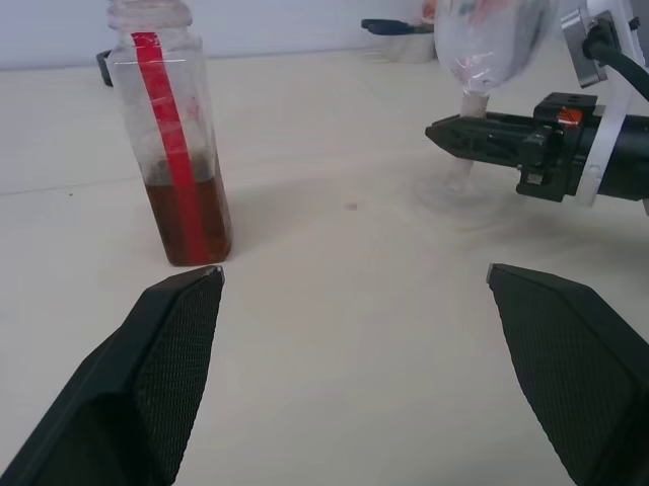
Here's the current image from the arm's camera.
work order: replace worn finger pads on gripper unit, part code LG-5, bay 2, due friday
What distance separates the red label strip located at (173, 151) from the camera, in inches?
8.7 inches
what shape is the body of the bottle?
tall and boxy, with flat sides
From the camera's point of view, is point (609, 65) or point (599, 435) farther away?
Point (609, 65)
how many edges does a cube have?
a cube has 12 edges.
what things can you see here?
a clear bottle with dark liquid and a red strip, a clear stemmed glass, another robot gripper and a pale tabletop.
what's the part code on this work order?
LG-5
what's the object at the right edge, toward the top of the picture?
it's a black robot gripper with a white bracket and a black cable.
